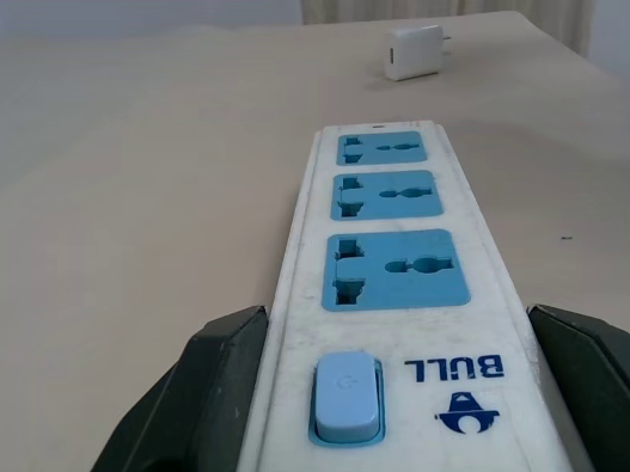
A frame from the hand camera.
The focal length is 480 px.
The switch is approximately one centimetre in width.
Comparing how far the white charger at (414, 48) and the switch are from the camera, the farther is the white charger.
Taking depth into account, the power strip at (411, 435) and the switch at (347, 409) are one centimetre apart.
